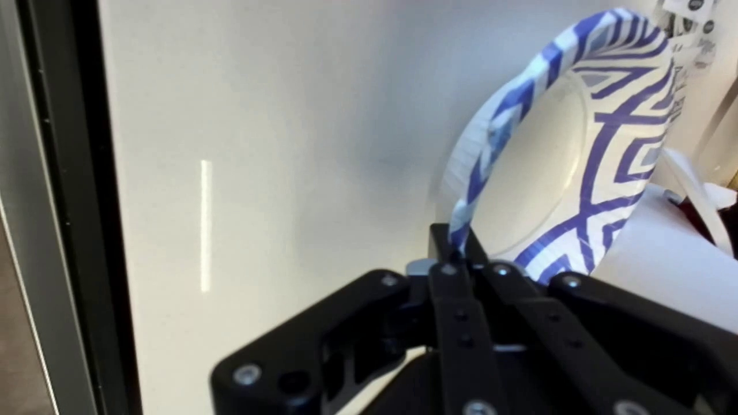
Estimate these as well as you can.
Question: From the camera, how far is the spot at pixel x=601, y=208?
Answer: About 211 millimetres

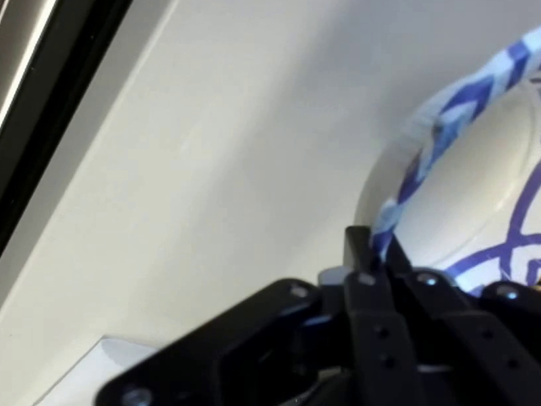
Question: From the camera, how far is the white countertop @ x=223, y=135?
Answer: About 230 millimetres

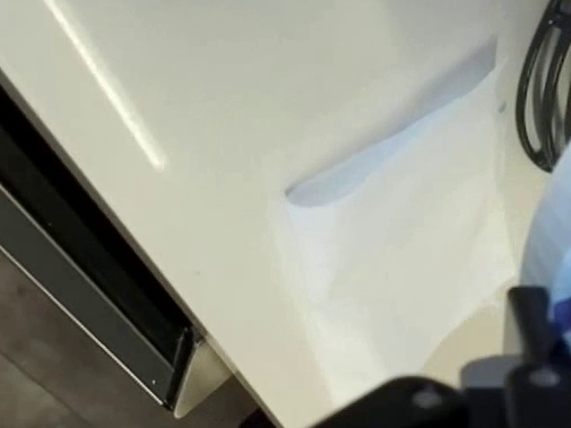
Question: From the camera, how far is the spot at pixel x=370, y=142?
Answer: About 386 millimetres

